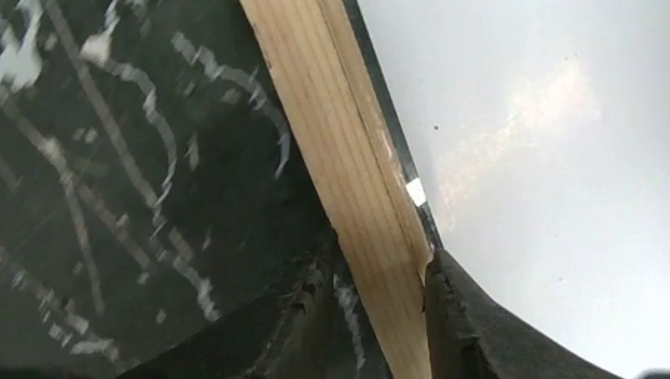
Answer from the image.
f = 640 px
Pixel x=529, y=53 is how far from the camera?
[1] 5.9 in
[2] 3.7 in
[1]

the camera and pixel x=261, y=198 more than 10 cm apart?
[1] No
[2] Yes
[2]

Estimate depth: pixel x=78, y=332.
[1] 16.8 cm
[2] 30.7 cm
[1]

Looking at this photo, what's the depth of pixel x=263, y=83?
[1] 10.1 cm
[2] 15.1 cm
[2]

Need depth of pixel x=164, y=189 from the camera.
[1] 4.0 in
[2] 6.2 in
[2]

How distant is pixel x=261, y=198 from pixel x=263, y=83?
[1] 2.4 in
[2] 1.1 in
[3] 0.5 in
[2]

